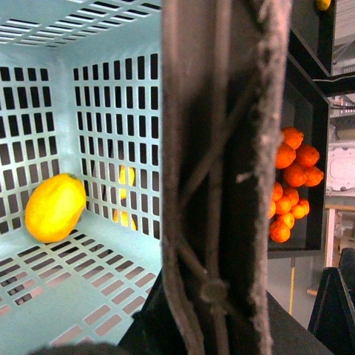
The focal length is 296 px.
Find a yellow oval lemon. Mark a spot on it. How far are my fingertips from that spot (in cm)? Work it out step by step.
Where the fingertips would meet: pixel (194, 243), depth ~ 10.2 cm
Yellow oval lemon: pixel (55, 208), depth ~ 30.5 cm
Ahead = object depth - fingertip depth = 30.5 - 10.2 = 20.3 cm
Right of the fingertips ~ -12.6 cm
Down from the fingertips ~ 0.6 cm
Straight-line distance = sqrt(ahead**2 + right**2 + down**2) = sqrt(20.3**2 + (-12.6)**2 + 0.6**2) = 23.9 cm
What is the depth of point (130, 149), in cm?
29.8
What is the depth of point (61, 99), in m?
0.323
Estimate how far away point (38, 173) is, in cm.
32.4
